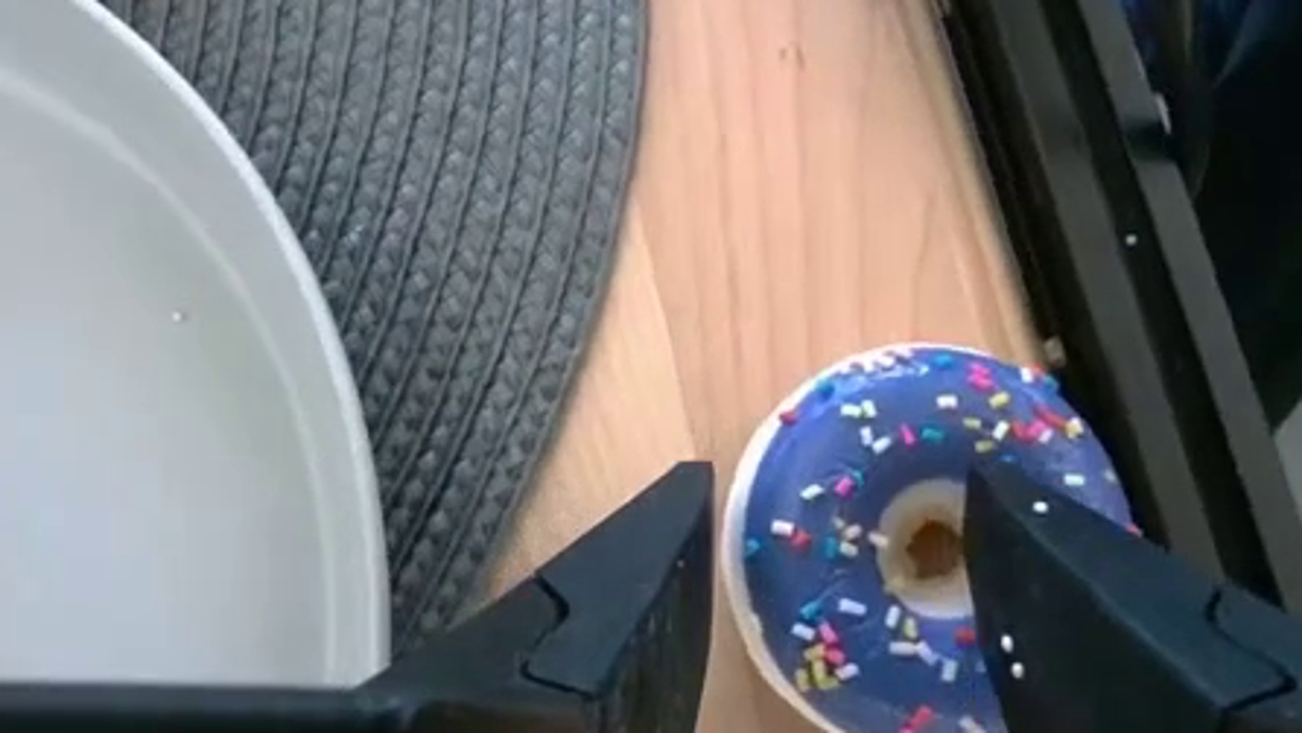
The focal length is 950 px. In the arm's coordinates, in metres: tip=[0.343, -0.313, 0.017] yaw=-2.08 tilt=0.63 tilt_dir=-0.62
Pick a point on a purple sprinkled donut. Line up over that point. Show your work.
Purple sprinkled donut: pixel (877, 573)
Spot straight below the gripper: (807, 511)
Error right in the image ≈ 0.010 m
Error up in the image ≈ -0.007 m
Image right, in the arm's axes = (cos(yaw), sin(yaw)) = (cos(-2.08), sin(-2.08)) = (-0.487, -0.873)
Image up, in the arm's axes = (-sin(yaw), cos(yaw)) = (0.873, -0.487)
Move = error right × image right + error up × image up = 0.010 × (-0.487, -0.873) + (-0.007) × (0.873, -0.487) = (-0.011, -0.005) m
Target = tip + move = (0.343, -0.313) + (-0.011, -0.005) = (0.332, -0.318) m
Distance to move = √((-0.011)² + (-0.005)²) = 0.012 m
Lined up before moving (within 0.02 m)? 0.012 < 0.02, so yes
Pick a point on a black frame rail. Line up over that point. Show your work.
Black frame rail: pixel (1099, 129)
Spot straight below the gripper: (807, 511)
Error right in the image ≈ 0.047 m
Error up in the image ≈ 0.058 m
Image right, in the arm's axes = (cos(yaw), sin(yaw)) = (cos(-2.08), sin(-2.08)) = (-0.487, -0.873)
Image up, in the arm's axes = (-sin(yaw), cos(yaw)) = (0.873, -0.487)
Move = error right × image right + error up × image up = 0.047 × (-0.487, -0.873) + 0.058 × (0.873, -0.487) = (0.028, -0.069) m
Target = tip + move = (0.343, -0.313) + (0.028, -0.069) = (0.371, -0.382) m
Distance to move = √(0.028² + (-0.069)²) = 0.074 m
Lined up before moving (within 0.02 m)? 0.074 ≥ 0.02, so no
